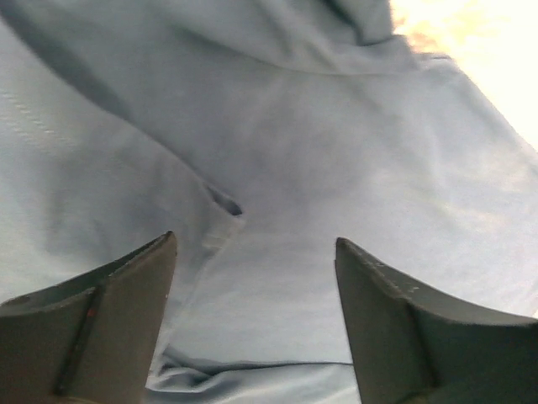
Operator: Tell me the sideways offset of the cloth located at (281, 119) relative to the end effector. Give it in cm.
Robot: right: 1
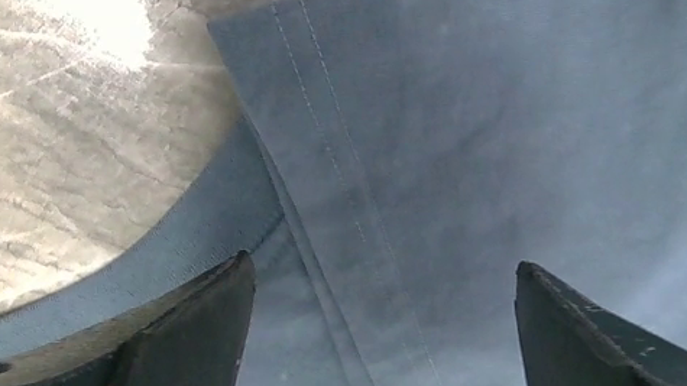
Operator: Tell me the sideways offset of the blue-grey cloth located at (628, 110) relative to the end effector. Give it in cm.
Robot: right: 7
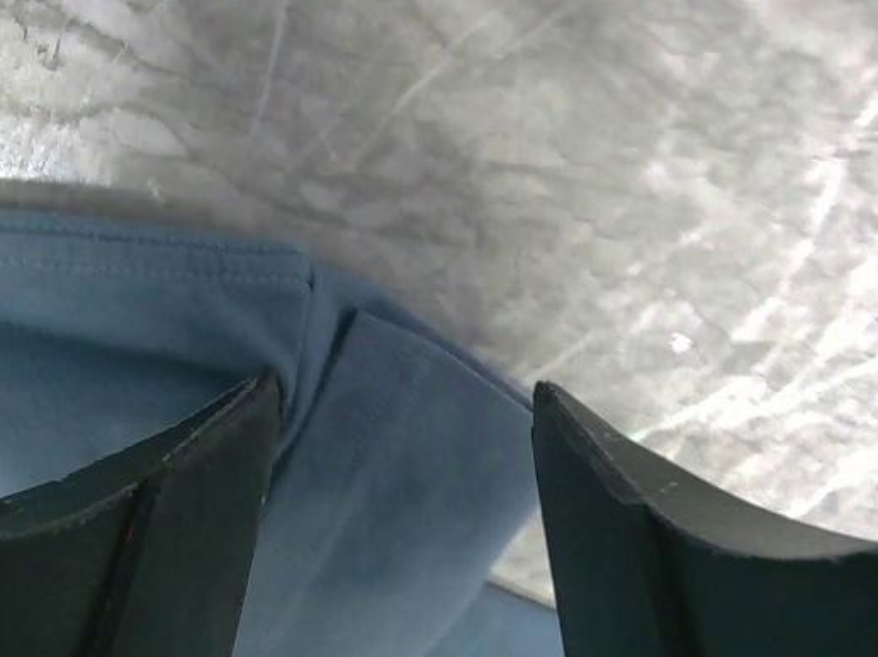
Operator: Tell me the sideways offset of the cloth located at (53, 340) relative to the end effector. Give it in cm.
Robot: left: 8
